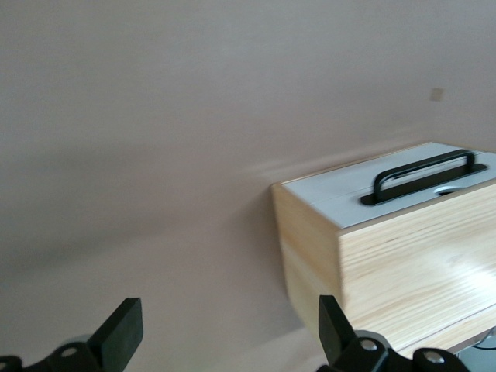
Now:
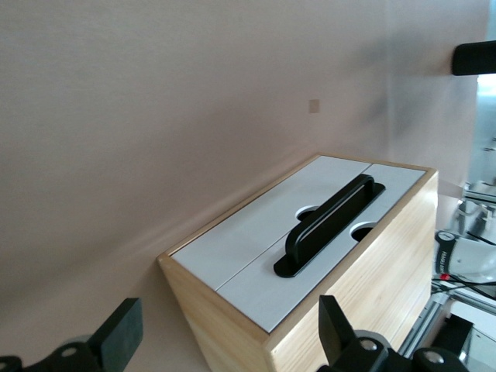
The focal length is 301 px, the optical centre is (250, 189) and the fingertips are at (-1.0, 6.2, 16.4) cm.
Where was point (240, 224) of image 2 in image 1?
[341, 175]
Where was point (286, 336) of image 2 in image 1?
[354, 231]
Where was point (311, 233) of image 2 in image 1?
[400, 185]
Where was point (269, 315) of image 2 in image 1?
[346, 221]
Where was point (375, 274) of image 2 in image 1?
[452, 232]
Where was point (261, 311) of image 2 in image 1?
[341, 218]
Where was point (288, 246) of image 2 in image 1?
[375, 183]
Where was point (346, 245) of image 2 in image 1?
[429, 196]
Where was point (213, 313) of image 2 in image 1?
[304, 221]
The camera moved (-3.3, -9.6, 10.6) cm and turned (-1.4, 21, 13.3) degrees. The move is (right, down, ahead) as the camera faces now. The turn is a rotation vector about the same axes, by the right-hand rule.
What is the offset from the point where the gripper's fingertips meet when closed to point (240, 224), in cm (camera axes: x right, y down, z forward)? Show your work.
Same point in image 1: (341, 175)
Lens distortion: small
With the camera's turn undone = (341, 175) rotated by (1.4, -21, -13.3) degrees = (223, 161)
Parallax in y = 161 - 224 = -63 px
Pixels from centre = 161 - 189 = -28 px
Depth = (focal length · move down - pixels from centre · move ahead) / parallax = (301 · (-9.6) - (-28) · 10.6) / (-63) = (-2889.6 - (-296.8)) / (-63) = -2592.8 / (-63) = 41.2 cm
Right of the camera = (x - centre x) · depth / focal length = (240 - 250) · 41.2 / 301 = -1.4 cm
Down from the camera = (y - centre y) · depth / focal length = (224 - 189) · 41.2 / 301 = 4.8 cm
Offset = (right, down, depth) - fingertips = (-1.4, 4.8, 41.2) - (-1.0, 6.2, 16.4) = (-0.4, -1.4, 24.8) cm
If I closed now, would that point be between the fingertips? no
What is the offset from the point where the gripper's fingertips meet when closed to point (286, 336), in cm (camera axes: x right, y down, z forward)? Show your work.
Same point in image 1: (354, 231)
Lens distortion: small
With the camera's turn undone = (354, 231) rotated by (1.4, -21, -13.3) degrees = (246, 210)
Parallax in y = 210 - 336 = -126 px
Pixels from centre = 210 - 189 = 21 px
Depth = (focal length · move down - pixels from centre · move ahead) / parallax = (301 · (-9.6) - 21 · 10.6) / (-126) = (-2889.6 - 222.6) / (-126) = -3112.2 / (-126) = 24.7 cm
Right of the camera = (x - centre x) · depth / focal length = (286 - 250) · 24.7 / 301 = 3.0 cm
Down from the camera = (y - centre y) · depth / focal length = (336 - 189) · 24.7 / 301 = 12.1 cm
Offset = (right, down, depth) - fingertips = (3.0, 12.1, 24.7) - (-1.0, 6.2, 16.4) = (4.0, 5.9, 8.3) cm
If I closed now, would that point be between the fingertips? no
